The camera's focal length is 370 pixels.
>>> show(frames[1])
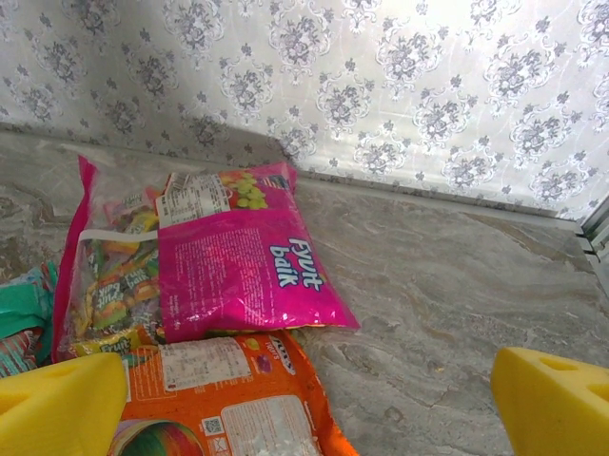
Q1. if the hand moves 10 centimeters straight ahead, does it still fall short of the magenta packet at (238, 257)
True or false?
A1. true

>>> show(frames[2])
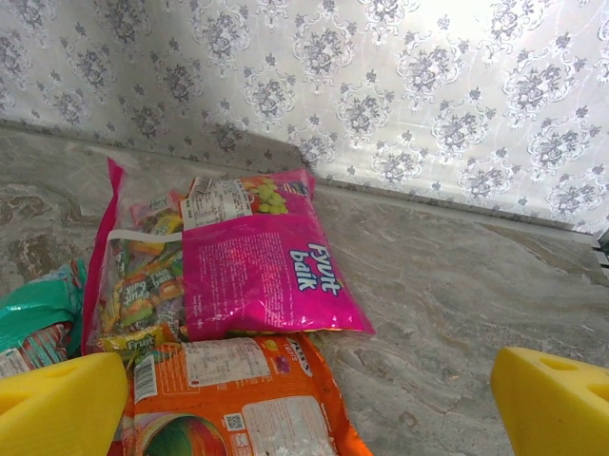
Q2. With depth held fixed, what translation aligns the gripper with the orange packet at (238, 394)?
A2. left by 4.7 centimeters; down by 14.2 centimeters

